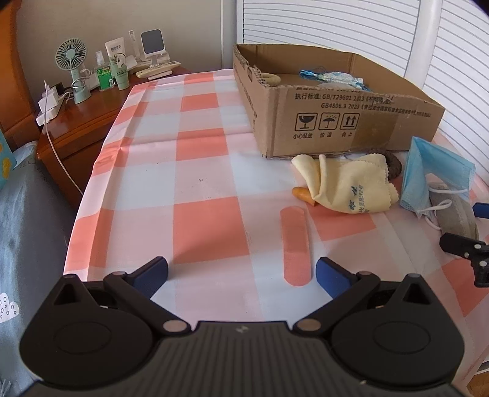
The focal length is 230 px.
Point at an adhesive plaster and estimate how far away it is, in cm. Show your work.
Position in the image: (295, 244)
Opposite edges: (282, 247), (310, 245)
Size in the image = sqrt((310 - 282)**2 + (247 - 245)**2) = 28 px
Actual size ~ 2.1 cm
Depth = focal length * actual size / size in the image = 230 * 2.1 / 28 = 17.2 cm
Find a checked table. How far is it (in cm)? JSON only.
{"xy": [208, 226], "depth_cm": 17.7}
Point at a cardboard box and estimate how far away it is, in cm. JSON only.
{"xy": [351, 122], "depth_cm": 19.6}
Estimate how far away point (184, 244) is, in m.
0.166
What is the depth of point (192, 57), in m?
0.823
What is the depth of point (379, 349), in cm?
4.3
